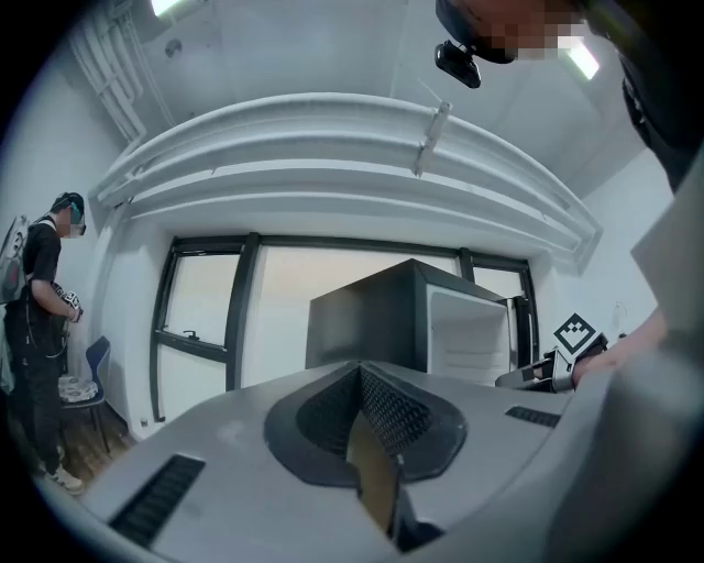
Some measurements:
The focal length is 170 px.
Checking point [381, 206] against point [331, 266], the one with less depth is point [381, 206].
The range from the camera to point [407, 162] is seven hundred fifty-one millimetres.
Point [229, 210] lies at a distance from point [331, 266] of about eight hundred millimetres.
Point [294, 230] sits one thousand ninety-four millimetres from the camera.
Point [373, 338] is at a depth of one hundred seventy-nine millimetres.
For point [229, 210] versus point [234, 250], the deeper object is point [234, 250].
